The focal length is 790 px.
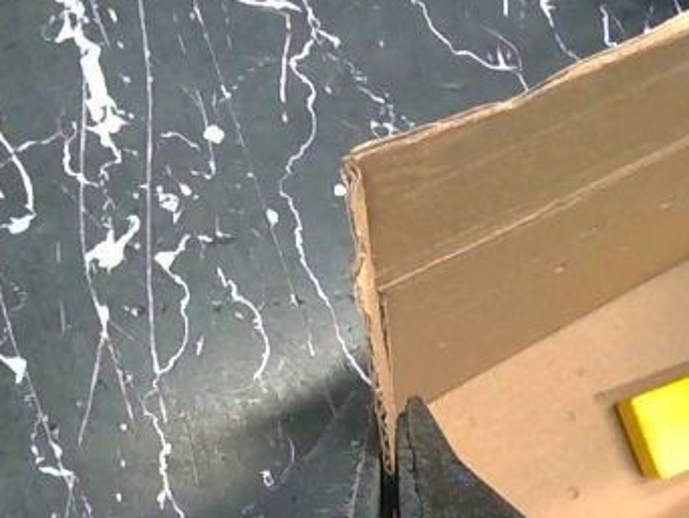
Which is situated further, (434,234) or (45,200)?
(45,200)

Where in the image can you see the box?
[657, 259]

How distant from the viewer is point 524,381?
0.274 meters

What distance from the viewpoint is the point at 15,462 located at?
0.247 m

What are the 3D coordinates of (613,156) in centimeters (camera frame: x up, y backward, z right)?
(1.8, -13.7, 4.7)

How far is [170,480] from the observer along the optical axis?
0.827 ft

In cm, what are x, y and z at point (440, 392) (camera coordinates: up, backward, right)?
(-4.3, -25.3, 3.1)

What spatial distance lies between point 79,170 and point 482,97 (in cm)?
15.2

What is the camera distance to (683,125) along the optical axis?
0.472 ft

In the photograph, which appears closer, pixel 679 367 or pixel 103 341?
pixel 103 341

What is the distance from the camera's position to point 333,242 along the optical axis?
0.284 m

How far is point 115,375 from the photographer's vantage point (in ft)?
0.849

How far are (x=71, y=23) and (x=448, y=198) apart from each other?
22.1 centimetres

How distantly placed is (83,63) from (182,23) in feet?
0.126

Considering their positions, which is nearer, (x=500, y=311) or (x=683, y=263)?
(x=500, y=311)

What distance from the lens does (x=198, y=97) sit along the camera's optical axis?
0.292 meters

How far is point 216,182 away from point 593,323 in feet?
0.474

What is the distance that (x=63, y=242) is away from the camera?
0.269 metres
